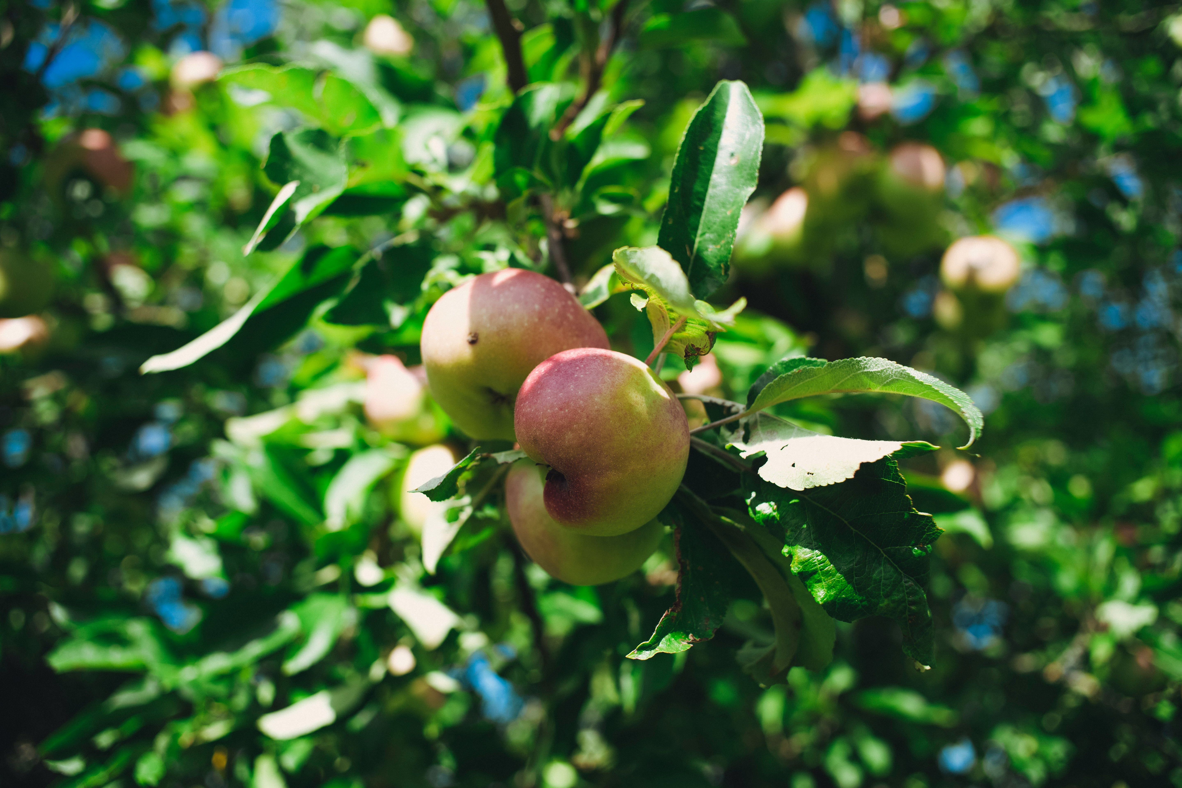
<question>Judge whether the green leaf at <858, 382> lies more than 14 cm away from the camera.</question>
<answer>Yes.</answer>
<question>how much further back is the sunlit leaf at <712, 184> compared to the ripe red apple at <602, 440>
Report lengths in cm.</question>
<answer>Looks like 6.0 cm.</answer>
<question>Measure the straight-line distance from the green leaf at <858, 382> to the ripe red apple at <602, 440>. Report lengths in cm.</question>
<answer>approx 9.6 cm</answer>
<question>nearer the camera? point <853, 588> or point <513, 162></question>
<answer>Point <853, 588>, it seems.</answer>
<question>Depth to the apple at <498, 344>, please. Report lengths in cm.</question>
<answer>It's 32.9 cm away.</answer>
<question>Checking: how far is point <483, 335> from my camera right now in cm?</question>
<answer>Roughly 33.1 cm from the viewpoint.</answer>
